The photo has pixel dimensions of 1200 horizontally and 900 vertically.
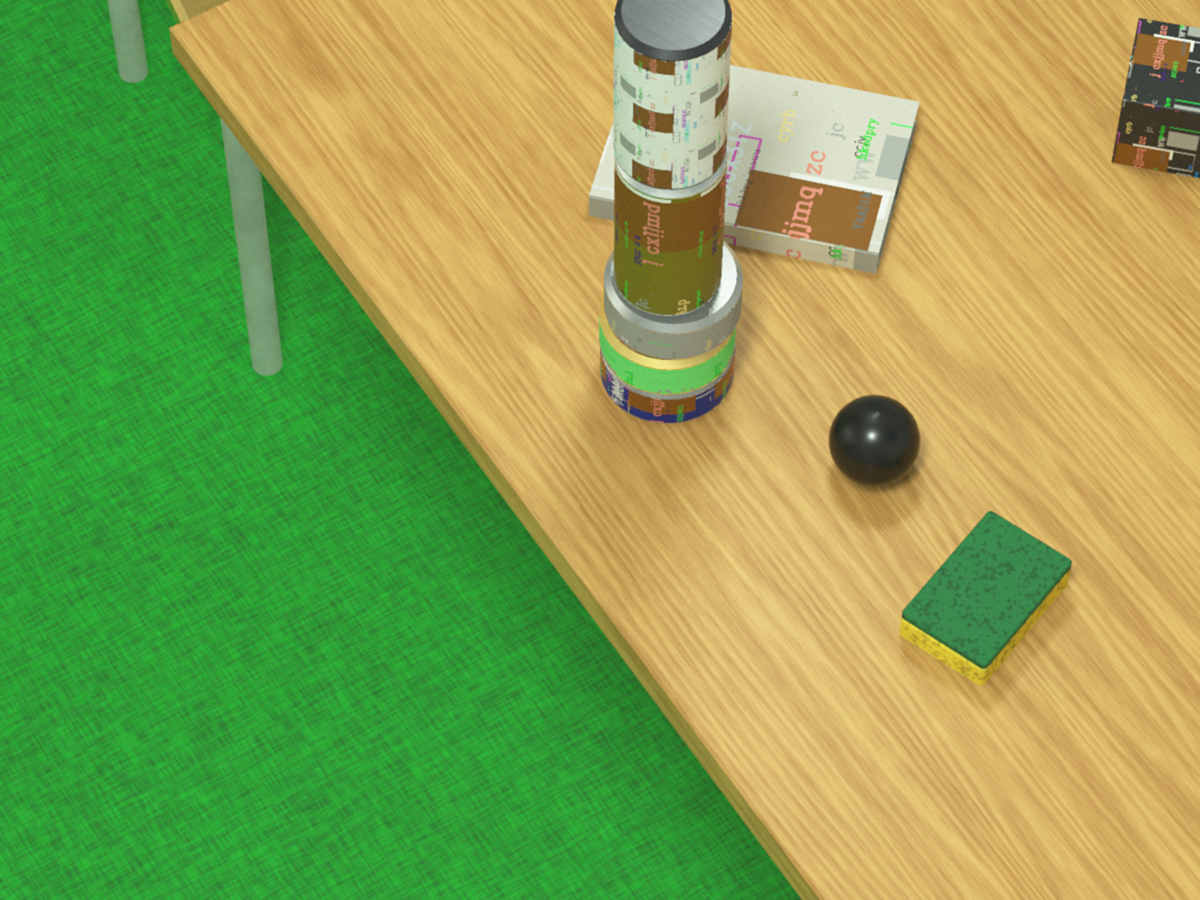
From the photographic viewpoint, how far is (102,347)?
343.2cm

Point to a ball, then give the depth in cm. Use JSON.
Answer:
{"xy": [874, 440], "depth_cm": 227.4}

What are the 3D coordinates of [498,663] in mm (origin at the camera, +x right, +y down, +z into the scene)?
(-88, 185, 3238)

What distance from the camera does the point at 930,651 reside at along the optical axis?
7.356 feet

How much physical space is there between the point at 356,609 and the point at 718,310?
42.11 inches

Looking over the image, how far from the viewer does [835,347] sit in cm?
237.8

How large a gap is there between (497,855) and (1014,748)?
3.256 ft

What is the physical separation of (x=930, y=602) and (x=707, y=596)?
0.137 meters

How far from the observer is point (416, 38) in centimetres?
252.6

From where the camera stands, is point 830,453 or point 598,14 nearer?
point 830,453

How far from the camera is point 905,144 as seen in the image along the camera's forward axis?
2.447 meters

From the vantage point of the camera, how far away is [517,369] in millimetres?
2368

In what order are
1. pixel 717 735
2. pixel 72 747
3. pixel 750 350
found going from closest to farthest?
pixel 717 735 → pixel 750 350 → pixel 72 747

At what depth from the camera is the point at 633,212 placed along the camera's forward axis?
2186 mm

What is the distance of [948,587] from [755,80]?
41.7 centimetres

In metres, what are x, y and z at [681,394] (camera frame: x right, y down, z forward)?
(0.051, -0.034, 2.317)

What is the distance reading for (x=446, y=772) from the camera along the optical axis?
3176 mm

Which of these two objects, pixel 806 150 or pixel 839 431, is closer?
pixel 839 431
